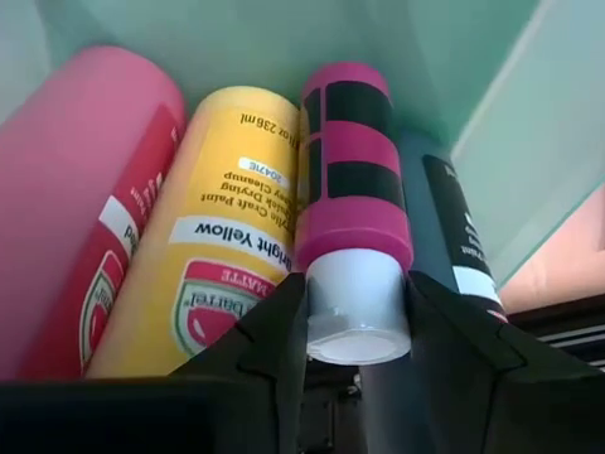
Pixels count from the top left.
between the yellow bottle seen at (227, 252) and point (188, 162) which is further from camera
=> Point (188, 162)
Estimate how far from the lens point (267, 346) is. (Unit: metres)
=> 0.067 metres
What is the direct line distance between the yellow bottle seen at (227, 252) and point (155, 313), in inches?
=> 0.9 inches
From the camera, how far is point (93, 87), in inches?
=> 5.3 inches
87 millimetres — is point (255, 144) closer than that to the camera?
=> No
